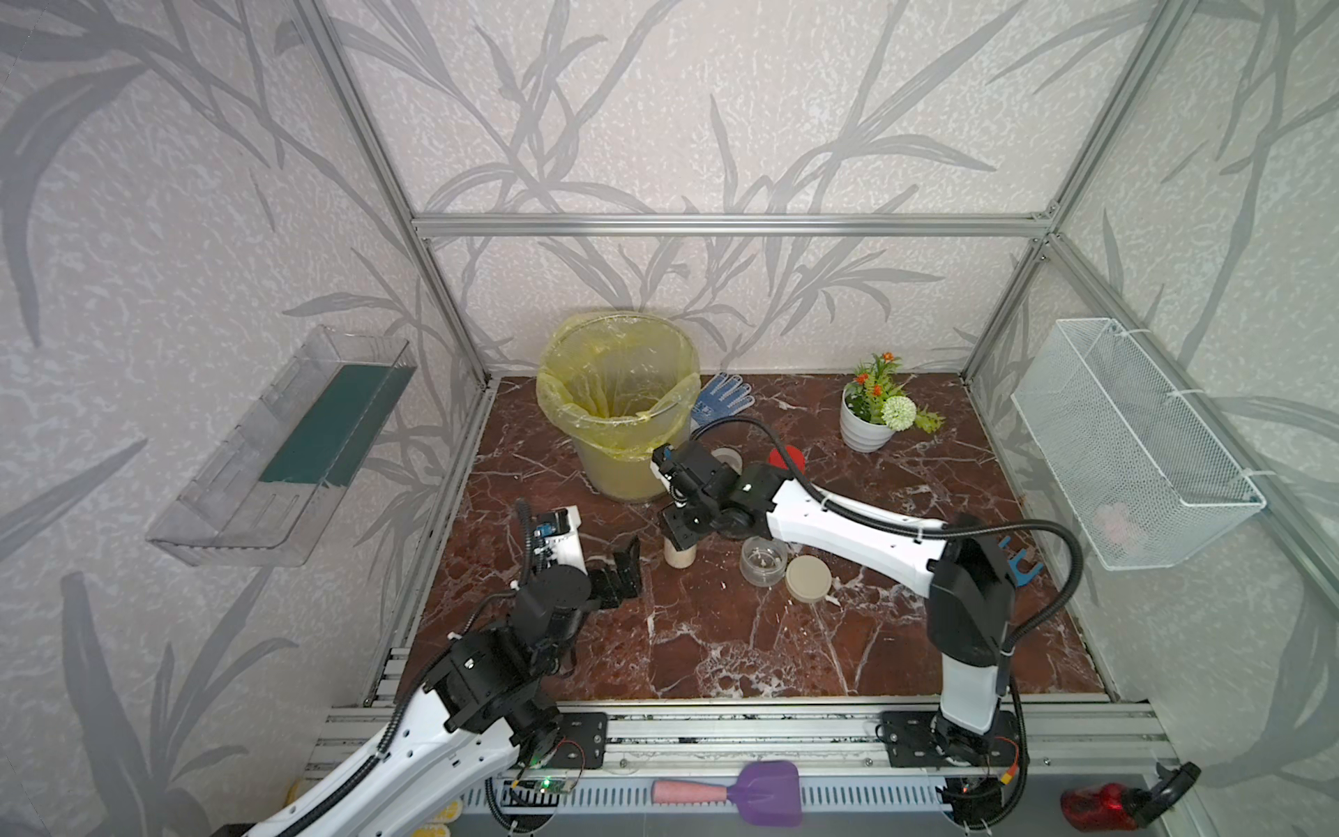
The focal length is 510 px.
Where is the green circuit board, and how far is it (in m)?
(549, 784), 0.719 m
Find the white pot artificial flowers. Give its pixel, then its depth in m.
(872, 404), 0.986 m
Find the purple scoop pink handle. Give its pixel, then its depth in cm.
(761, 789), 70.5 cm
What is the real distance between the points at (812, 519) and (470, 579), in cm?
67.1
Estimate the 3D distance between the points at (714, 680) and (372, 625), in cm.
59.3
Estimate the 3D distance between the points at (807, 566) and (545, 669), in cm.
50.1
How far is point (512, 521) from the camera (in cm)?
99.0
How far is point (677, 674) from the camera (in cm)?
81.6
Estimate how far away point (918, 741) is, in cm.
75.2
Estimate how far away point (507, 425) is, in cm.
114.5
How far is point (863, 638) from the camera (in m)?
0.850
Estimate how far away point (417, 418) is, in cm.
102.1
